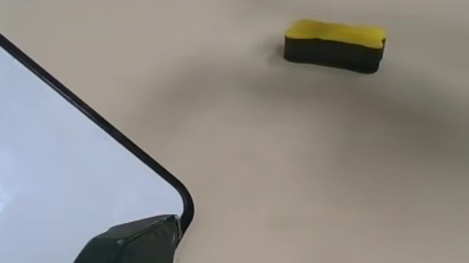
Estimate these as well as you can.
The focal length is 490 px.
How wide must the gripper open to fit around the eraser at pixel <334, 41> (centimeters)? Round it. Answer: about 3 centimeters
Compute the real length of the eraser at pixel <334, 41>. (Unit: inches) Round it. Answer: about 3 inches
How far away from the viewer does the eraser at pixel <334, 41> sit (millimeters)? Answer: about 360 millimeters
